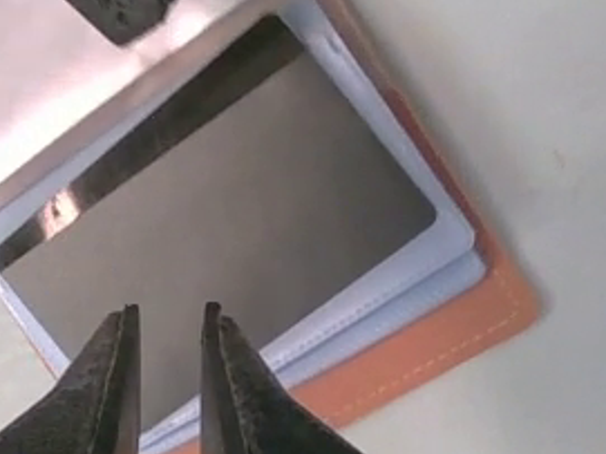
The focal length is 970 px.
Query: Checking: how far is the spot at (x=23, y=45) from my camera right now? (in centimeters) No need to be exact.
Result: 21 cm.
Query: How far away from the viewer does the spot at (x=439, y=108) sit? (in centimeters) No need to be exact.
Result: 20 cm.
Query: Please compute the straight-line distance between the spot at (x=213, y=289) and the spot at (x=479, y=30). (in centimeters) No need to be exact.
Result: 8 cm.
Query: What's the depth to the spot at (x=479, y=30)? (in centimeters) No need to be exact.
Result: 20 cm.
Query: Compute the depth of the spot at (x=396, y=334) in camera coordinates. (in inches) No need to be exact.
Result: 8 in.
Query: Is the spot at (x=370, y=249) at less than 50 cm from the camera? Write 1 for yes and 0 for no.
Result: 1
